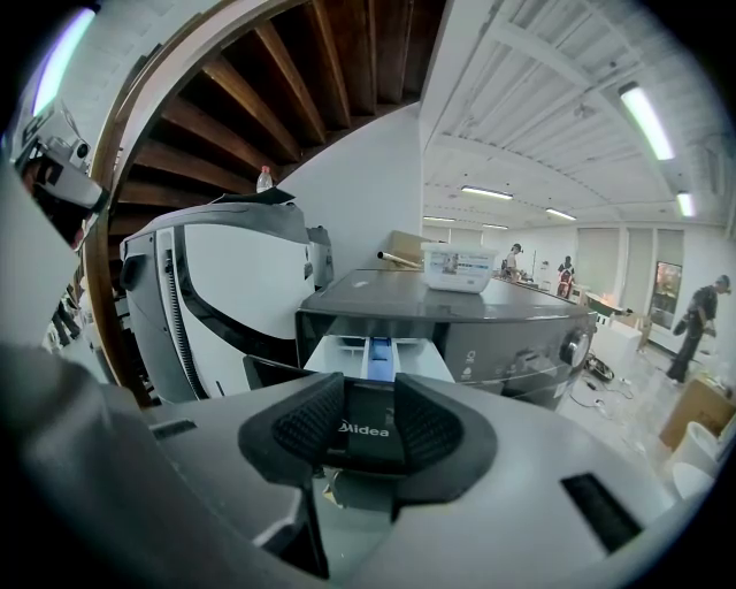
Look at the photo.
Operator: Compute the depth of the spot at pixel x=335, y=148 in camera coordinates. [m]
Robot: 1.329 meters
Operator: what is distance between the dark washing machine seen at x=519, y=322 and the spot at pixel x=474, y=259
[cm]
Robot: 16.4 centimeters
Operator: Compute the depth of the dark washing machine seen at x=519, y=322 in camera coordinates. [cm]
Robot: 19.6 centimeters
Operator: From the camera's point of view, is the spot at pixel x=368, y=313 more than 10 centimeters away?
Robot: yes
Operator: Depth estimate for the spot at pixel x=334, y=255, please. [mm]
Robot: 1607 millimeters
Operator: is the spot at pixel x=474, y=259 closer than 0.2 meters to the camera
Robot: no
